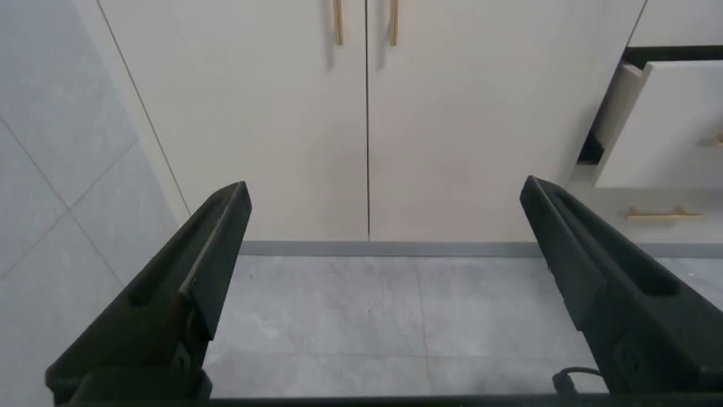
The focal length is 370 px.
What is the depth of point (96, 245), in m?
0.578
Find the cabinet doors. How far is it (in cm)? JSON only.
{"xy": [362, 113], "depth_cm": 66.2}
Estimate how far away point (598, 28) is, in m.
0.561
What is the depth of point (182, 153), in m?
0.716
